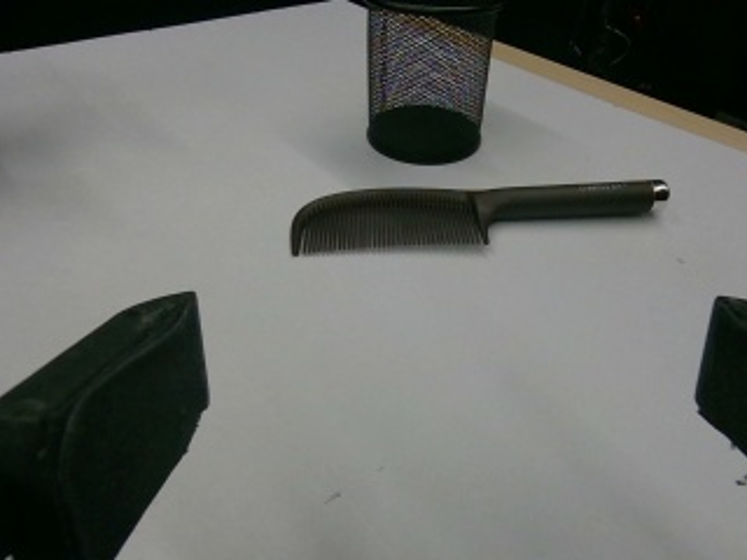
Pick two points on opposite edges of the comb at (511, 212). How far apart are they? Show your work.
Real size ≈ 20.8 cm
Opposite edges: (293, 225), (655, 204)
Size in pixels = √((655 - 293)² + (225 - 204)²) = 363 px
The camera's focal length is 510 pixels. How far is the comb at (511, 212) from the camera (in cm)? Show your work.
Depth = focal length × real size / size in pixels = 510 × 20.8 / 363 = 29.2 cm
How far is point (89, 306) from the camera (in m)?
0.235
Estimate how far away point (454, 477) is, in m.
0.180
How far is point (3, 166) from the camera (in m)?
0.324
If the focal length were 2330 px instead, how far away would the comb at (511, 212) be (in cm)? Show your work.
Depth = focal length × real size / size in pixels = 2330 × 20.8 / 363 = 133.5 cm
